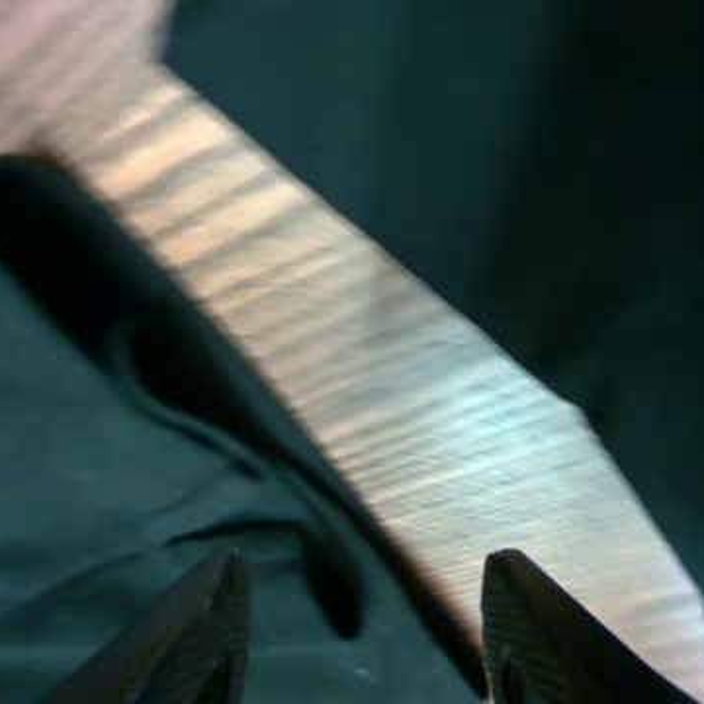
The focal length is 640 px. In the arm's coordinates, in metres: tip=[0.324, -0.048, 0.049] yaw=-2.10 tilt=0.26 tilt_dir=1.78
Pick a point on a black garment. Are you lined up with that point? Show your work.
Black garment: at (32, 440)
Going straight down, the gripper lands at: (414, 363)
Error right in the image ≈ -0.107 m
Error up in the image ≈ -0.042 m
Image right, in the arm's axes = (cos(yaw), sin(yaw)) = (cos(-2.10), sin(-2.10)) = (-0.505, -0.863)
Image up, in the arm's axes = (-sin(yaw), cos(yaw)) = (0.863, -0.505)
Move = error right · image right + error up · image up = -0.107 · (-0.505, -0.863) + (-0.042) · (0.863, -0.505) = (0.018, 0.114) m
New position = tip + move = (0.324, -0.048) + (0.018, 0.114) = (0.342, 0.066) m
Distance to move = √(0.018² + 0.114²) = 0.115 m
Lined up (within 0.02 m)? 0.115 ≥ 0.02, so no
